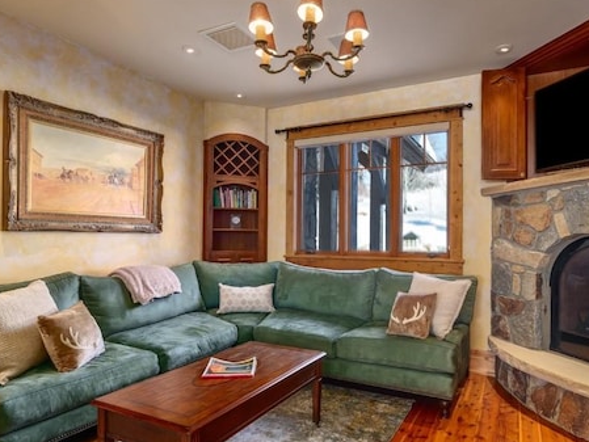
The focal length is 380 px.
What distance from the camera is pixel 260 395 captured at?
202 cm

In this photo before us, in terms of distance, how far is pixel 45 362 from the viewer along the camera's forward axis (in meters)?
2.50

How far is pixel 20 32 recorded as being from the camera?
3.16 metres

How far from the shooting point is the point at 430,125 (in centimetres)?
371

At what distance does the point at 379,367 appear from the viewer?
9.16 feet

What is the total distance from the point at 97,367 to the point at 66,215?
152 centimetres

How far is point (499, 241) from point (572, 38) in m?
1.64

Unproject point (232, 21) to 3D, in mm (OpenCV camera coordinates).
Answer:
(-424, -1437, 2888)

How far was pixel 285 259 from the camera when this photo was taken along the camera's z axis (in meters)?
4.61

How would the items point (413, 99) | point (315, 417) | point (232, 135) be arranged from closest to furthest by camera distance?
point (315, 417), point (413, 99), point (232, 135)

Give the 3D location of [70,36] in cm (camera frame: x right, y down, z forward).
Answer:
(-174, -146, 333)

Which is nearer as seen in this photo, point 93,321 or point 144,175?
point 93,321

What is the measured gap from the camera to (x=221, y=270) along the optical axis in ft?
13.6

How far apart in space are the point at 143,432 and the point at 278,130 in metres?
3.57

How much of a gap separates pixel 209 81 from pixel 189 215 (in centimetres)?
148

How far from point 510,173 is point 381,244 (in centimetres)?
146

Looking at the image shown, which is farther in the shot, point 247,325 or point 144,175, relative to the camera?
point 144,175

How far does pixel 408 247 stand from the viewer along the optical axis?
12.7ft

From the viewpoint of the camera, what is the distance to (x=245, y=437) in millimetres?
2371

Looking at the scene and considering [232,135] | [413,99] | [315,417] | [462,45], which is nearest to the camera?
[315,417]

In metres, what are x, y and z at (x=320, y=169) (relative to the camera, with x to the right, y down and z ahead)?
(0.33, -0.60, 4.53)

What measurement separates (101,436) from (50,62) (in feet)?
9.42

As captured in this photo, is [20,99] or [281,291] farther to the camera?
[281,291]
